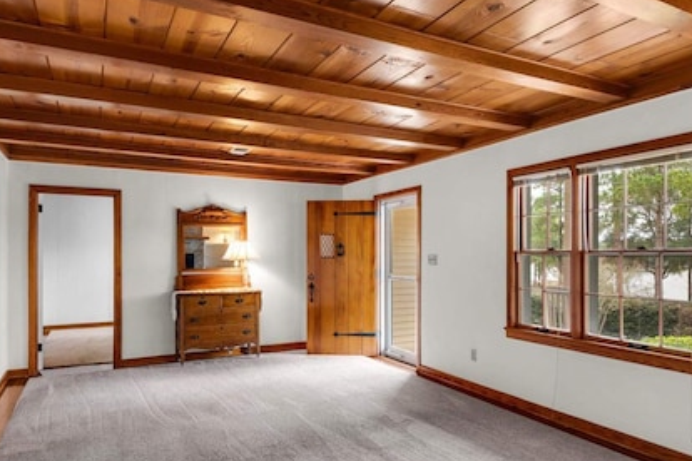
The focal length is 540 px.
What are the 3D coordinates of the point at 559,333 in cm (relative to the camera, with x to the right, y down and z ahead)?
(165, 80, 409)

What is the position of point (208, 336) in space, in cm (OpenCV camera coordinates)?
(-161, 125, 628)

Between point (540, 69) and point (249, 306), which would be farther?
point (249, 306)

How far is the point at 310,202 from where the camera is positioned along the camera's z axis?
688 cm

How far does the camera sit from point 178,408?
176 inches

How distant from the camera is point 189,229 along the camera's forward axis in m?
6.59

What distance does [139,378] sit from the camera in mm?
5588

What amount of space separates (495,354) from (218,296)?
130 inches

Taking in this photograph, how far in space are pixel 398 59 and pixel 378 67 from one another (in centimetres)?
23

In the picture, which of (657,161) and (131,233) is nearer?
(657,161)

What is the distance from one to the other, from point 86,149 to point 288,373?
3.03 metres

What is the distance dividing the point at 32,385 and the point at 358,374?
3259 mm

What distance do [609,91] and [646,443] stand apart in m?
2.27

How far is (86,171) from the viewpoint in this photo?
614 cm

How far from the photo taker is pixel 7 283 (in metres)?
5.52

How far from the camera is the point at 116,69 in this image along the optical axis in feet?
10.9

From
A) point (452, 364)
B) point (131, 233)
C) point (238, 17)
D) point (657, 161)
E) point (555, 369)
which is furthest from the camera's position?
point (131, 233)

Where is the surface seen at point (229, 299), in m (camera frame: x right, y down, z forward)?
(-1.38, 0.84, 6.42)

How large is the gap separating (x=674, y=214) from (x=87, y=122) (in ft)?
14.2

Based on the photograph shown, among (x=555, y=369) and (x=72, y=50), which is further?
(x=555, y=369)

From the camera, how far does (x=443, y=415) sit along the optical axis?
4.23m

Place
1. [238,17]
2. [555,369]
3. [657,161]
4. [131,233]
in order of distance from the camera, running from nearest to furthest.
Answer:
[238,17] → [657,161] → [555,369] → [131,233]

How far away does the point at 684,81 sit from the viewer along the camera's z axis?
3215 millimetres
